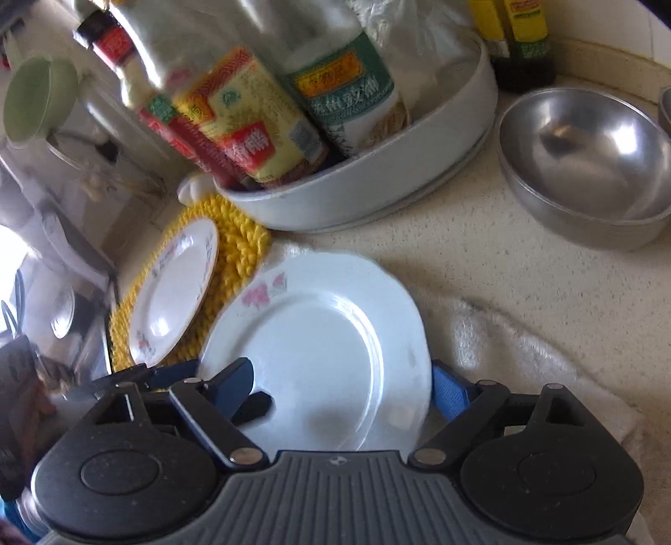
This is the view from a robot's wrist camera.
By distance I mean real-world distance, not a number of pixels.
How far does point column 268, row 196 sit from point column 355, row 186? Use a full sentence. The distance separating point column 355, row 186 and point column 268, row 196 is roughly 60 mm.
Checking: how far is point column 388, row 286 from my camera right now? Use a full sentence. Point column 388, row 286 lies at roughly 167 mm from the camera.
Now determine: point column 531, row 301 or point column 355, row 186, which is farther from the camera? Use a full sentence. Between point column 355, row 186 and point column 531, row 301, the one that lies farther from the camera is point column 355, row 186.
